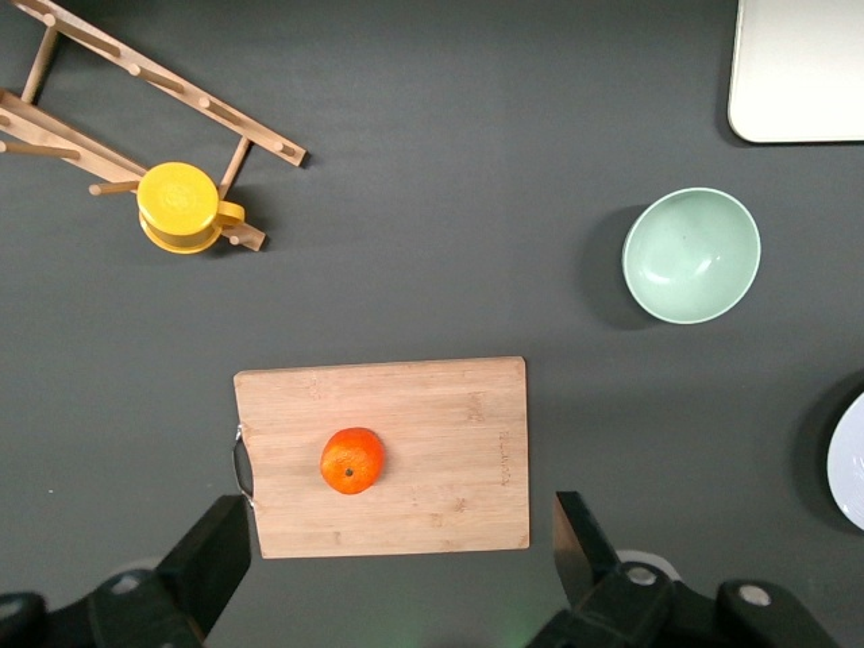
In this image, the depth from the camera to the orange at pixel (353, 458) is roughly 55.9 cm.
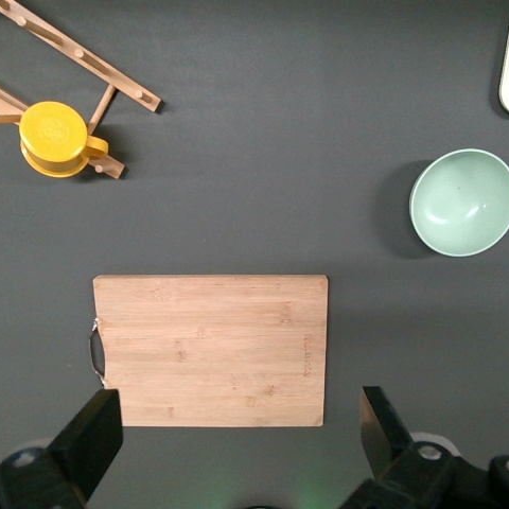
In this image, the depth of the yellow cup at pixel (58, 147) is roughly 44.6 cm.
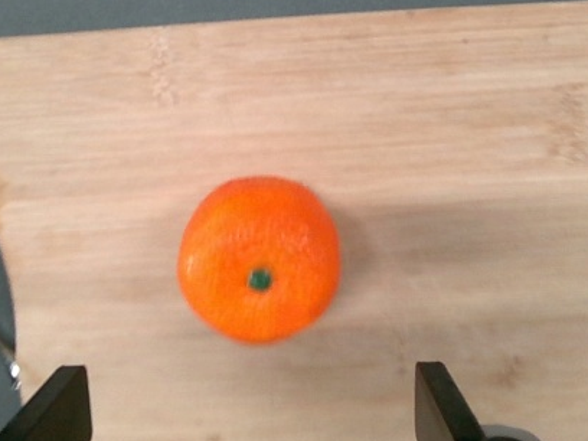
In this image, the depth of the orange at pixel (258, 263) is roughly 21.5 cm.
